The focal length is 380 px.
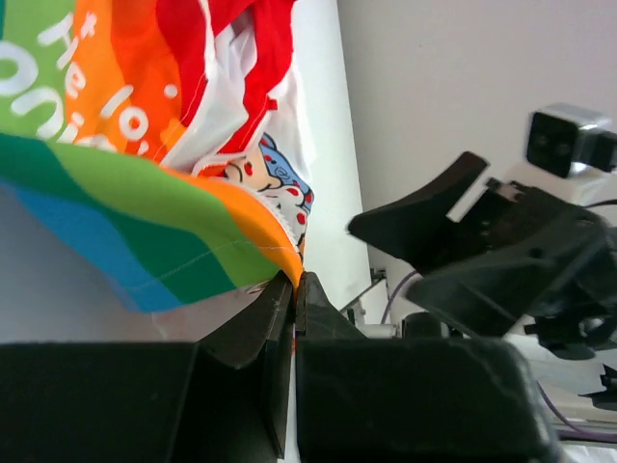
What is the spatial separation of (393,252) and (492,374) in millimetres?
248

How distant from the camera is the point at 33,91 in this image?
17.1 cm

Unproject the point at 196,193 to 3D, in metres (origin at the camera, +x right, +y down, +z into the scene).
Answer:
(-0.042, -0.016, 0.138)

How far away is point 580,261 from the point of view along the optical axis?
0.651 ft

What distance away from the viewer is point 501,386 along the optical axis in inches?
1.23

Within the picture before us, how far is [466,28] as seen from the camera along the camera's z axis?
28.93 inches

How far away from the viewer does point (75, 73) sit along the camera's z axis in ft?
0.630

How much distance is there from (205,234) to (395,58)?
770 mm

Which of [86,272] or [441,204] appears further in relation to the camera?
[441,204]

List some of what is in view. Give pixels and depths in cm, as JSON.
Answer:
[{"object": "jacket", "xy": [275, 236], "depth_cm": 13.9}]

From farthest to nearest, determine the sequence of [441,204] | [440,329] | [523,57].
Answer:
[523,57]
[440,329]
[441,204]

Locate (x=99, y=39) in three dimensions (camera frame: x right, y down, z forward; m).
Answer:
(-0.117, -0.110, 0.207)

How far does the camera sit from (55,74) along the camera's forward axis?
0.181 m

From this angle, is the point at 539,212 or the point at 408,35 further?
the point at 408,35

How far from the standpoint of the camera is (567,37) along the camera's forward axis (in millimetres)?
674

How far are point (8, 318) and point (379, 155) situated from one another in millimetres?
751

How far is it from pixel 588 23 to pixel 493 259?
719 millimetres

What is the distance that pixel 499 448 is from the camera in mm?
28
